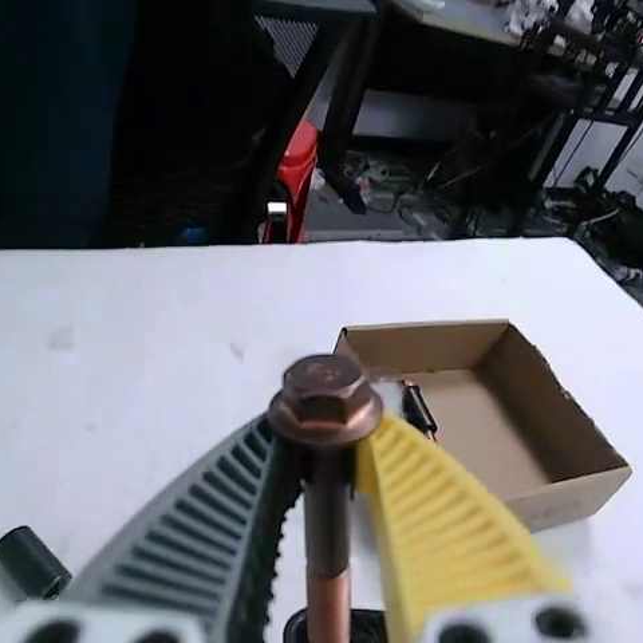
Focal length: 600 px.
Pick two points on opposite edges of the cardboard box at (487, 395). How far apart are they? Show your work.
Actual span ~ 17.3 cm
Edges: (411, 325), (604, 503)
Apparent span = sqrt((604 - 411)**2 + (503 - 325)**2) = 263 px
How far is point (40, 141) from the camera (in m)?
0.452
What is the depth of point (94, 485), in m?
0.324
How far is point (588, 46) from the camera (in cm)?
212.1
